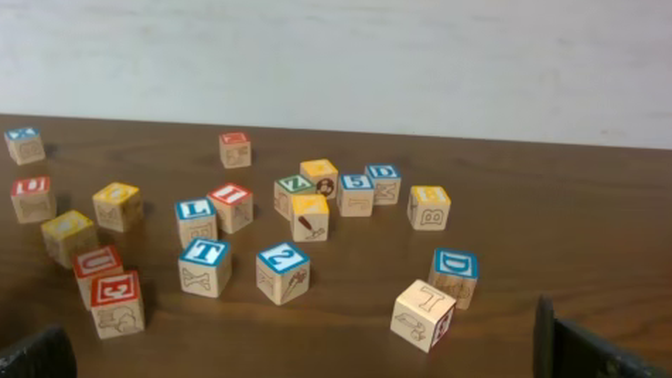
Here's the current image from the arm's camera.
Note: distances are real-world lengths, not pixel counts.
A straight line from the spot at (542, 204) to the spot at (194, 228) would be 35 centimeters long.
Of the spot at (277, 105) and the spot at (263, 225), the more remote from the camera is the spot at (277, 105).
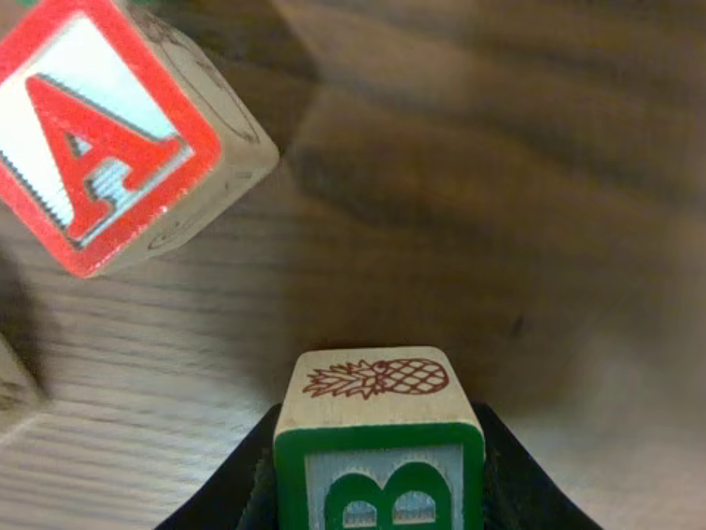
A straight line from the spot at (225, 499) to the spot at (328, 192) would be 5 centimeters long.
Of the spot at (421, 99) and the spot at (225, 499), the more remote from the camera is the spot at (421, 99).
